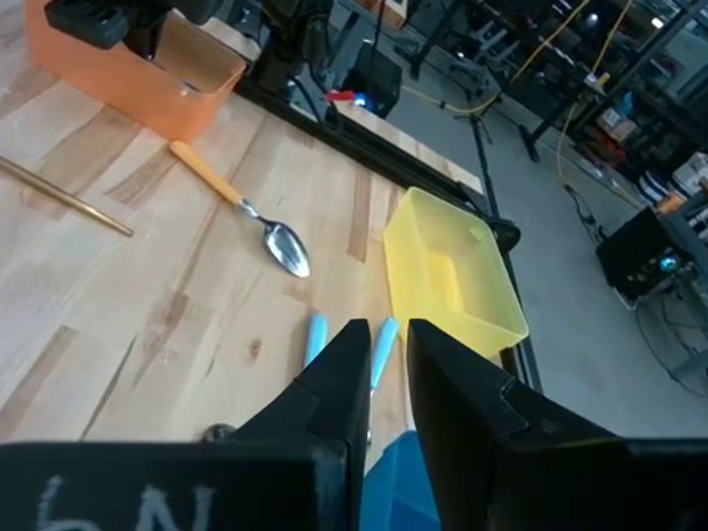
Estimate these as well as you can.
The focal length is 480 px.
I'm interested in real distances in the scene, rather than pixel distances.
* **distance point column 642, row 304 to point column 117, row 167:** 147.5 inches.
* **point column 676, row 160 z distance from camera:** 182.4 inches.
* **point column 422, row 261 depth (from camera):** 19.0 inches.
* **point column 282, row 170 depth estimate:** 22.1 inches.
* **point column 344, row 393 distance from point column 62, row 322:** 12.0 inches.
